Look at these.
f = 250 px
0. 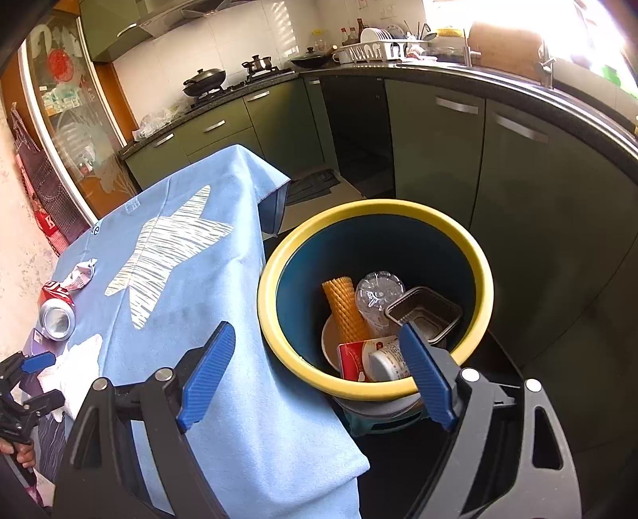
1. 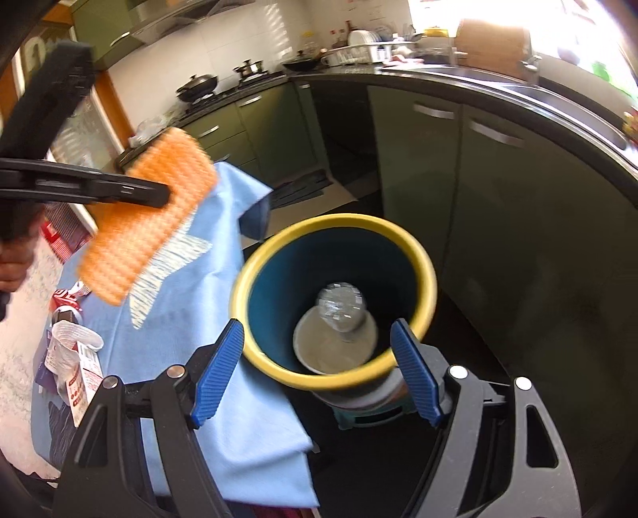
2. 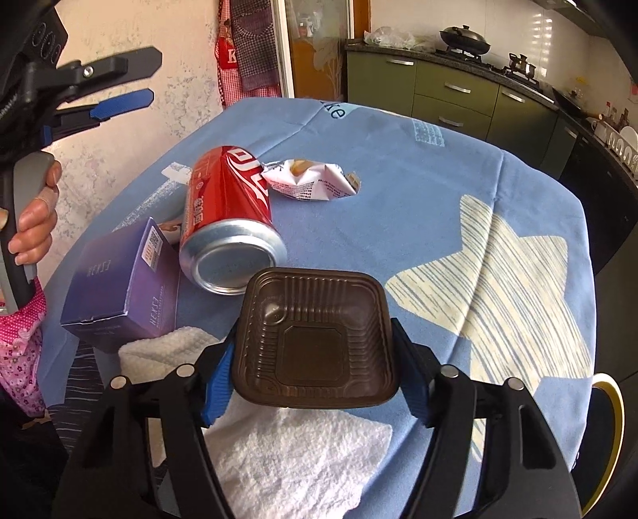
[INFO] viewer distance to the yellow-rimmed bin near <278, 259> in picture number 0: 10.6 inches
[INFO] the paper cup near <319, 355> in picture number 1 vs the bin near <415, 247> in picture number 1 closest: the bin
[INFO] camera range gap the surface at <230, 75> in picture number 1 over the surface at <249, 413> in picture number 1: 49.7 inches
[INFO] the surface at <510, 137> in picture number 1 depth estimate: 11.7 inches
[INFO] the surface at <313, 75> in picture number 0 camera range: 41.7 inches
